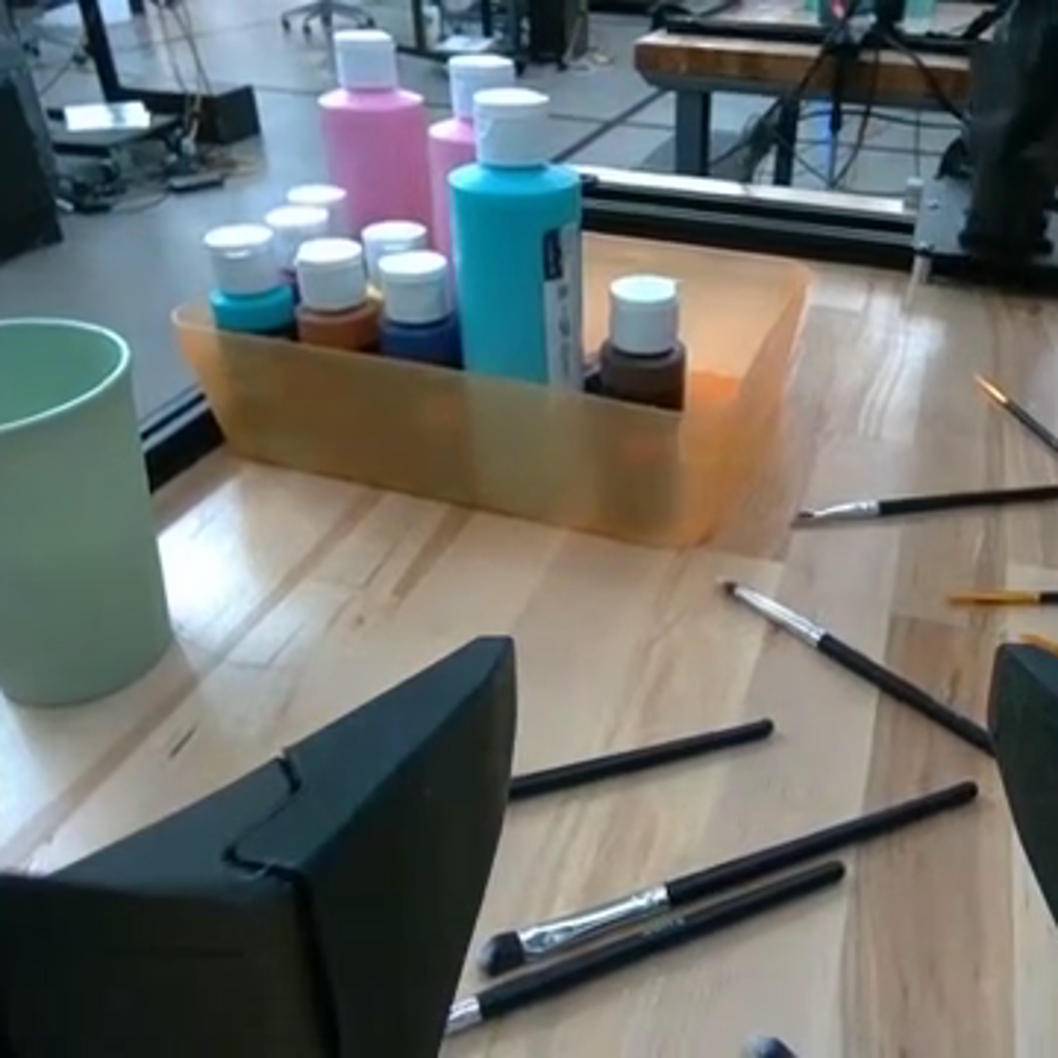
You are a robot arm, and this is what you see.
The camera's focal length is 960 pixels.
| the paintbrush @ (539, 941)/the tall teal bottle @ (512, 192) farther from lens | The tall teal bottle. |
| max dimension of the tall teal bottle @ (512, 192) | 103mm. |
| the tall teal bottle @ (512, 192) aperture needed | 45mm. |
| distance camera to the brush @ (800, 627) | 349mm. |
